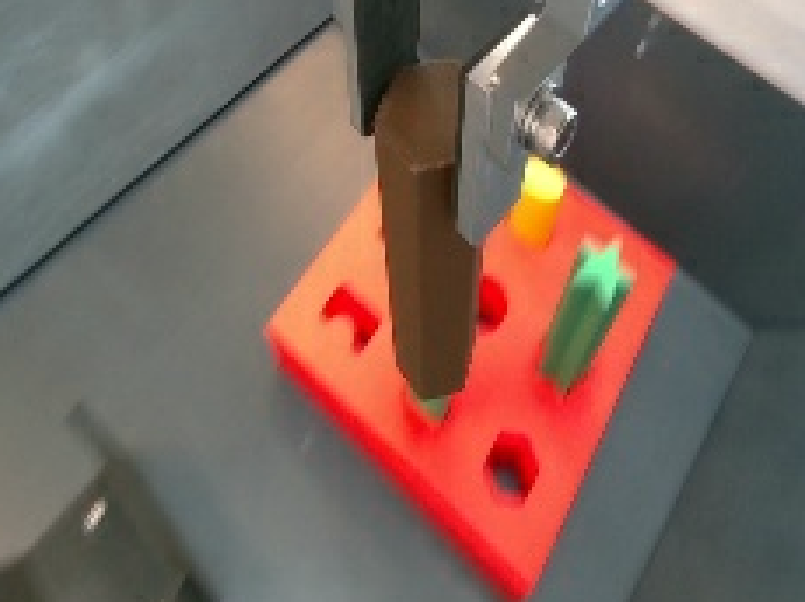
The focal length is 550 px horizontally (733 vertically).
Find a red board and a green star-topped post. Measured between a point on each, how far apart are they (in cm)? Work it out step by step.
Red board: at (334, 330), depth ≈ 40.8 cm
Green star-topped post: at (600, 285), depth ≈ 31.0 cm
Offset in the image plane ≈ 16.6 cm
Depth offset = 40.8 - 31.0 = 9.8 cm
Total distance = √(offset in the image plane² + depth offset²) = √(16.6² + 9.8²) = 19.3 cm
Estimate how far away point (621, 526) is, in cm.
40.1
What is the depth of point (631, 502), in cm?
40.9
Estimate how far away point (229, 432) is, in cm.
42.6
